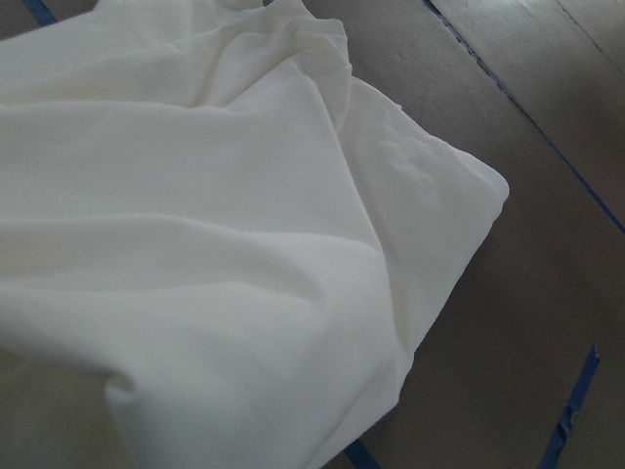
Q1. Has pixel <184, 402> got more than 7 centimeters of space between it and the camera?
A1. Yes.

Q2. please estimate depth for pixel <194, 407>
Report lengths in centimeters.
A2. About 14.6 centimeters.

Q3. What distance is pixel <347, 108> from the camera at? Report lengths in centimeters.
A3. About 32.1 centimeters.

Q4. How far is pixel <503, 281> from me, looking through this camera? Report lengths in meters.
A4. About 0.323 meters.

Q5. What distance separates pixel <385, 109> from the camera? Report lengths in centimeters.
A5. About 34.1 centimeters.

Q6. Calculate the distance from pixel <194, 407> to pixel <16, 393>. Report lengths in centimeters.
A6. About 6.6 centimeters.

